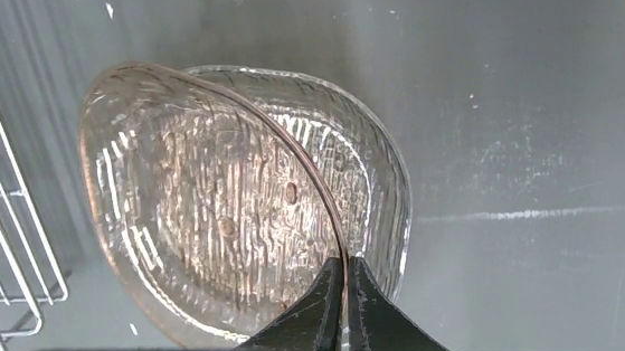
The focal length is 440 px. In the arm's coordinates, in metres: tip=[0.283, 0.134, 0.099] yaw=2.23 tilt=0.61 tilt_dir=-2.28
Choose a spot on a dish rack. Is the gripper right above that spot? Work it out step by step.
Dish rack: at (43, 276)
Where the gripper would land: (369, 204)
Error right in the picture ≈ -0.201 m
Error up in the picture ≈ -0.057 m
Picture right, in the arm's axes = (cos(yaw), sin(yaw)) = (cos(2.23), sin(2.23)) = (-0.612, 0.790)
Picture up, in the arm's axes = (-sin(yaw), cos(yaw)) = (-0.790, -0.612)
Move = error right × picture right + error up × picture up = -0.201 × (-0.612, 0.790) + (-0.057) × (-0.790, -0.612) = (0.168, -0.124) m
Goal = tip + move = (0.283, 0.134) + (0.168, -0.124) = (0.451, 0.010) m
Distance to move = √(0.168² + (-0.124)²) = 0.209 m
Lined up (within 0.02 m)? 0.209 ≥ 0.02, so no
